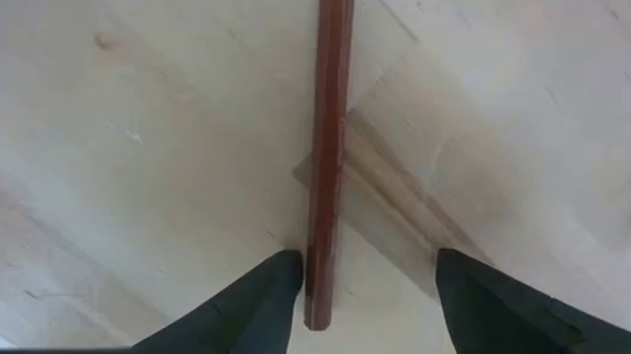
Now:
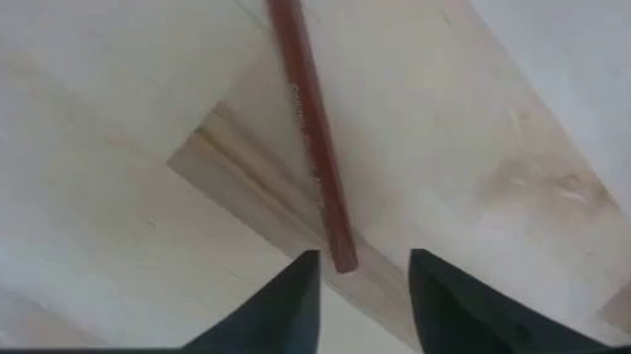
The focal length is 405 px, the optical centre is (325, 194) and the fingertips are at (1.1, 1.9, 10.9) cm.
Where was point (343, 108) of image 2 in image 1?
[483, 116]
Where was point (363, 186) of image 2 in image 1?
[499, 203]
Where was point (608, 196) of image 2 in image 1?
out of view
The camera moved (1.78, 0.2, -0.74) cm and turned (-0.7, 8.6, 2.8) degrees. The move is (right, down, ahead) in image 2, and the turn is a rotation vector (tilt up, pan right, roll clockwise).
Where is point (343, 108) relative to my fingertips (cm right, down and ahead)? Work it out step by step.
In image 1: (483, 116)
Lens distortion: small
With the camera's turn undone = (483, 116) rotated by (0.7, -8.6, -2.8) degrees = (413, 109)
Disparity in x = 413 − 343 = 70 px
Pixels from centre = 413 − 325 = 88 px
Depth = (focal length × move right − pixels from centre × move ahead) / disparity = (405 × 1.78 − 88 × (-0.74)) / 70 = (720.9 − (-65.12)) / 70 = 786.02 / 70 = 11.2 cm
Right of the camera = (x − centre x) × depth / focal length = (343 − 325) × 11.2 / 405 = 0.5 cm
Down from the camera = (y − centre y) × depth / focal length = (108 − 194) × 11.2 / 405 = -2.4 cm
From the fingertips = (right, down, depth) − fingertips = (0.5, -2.4, 11.2) − (1.1, 1.9, 10.9) = (-0.6, -4.3, 0.3) cm
Would the fingertips close on that exact spot? no
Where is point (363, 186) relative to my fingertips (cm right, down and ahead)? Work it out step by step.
In image 1: (499, 203)
Lens distortion: small
With the camera's turn undone = (499, 203) rotated by (0.7, -8.6, -2.8) degrees = (431, 191)
Disparity in x = 431 − 363 = 68 px
Pixels from centre = 431 − 325 = 106 px
Depth = (focal length × move right − pixels from centre × move ahead) / disparity = (405 × 1.78 − 106 × (-0.74)) / 68 = (720.9 − (-78.44)) / 68 = 799.34 / 68 = 11.8 cm
Right of the camera = (x − centre x) × depth / focal length = (363 − 325) × 11.8 / 405 = 1.1 cm
Down from the camera = (y − centre y) × depth / focal length = (186 − 194) × 11.8 / 405 = -0.2 cm
From the fingertips = (right, down, depth) − fingertips = (1.1, -0.2, 11.8) − (1.1, 1.9, 10.9) = (0.0, -2.1, 0.9) cm
Would the fingertips close on that exact spot? no
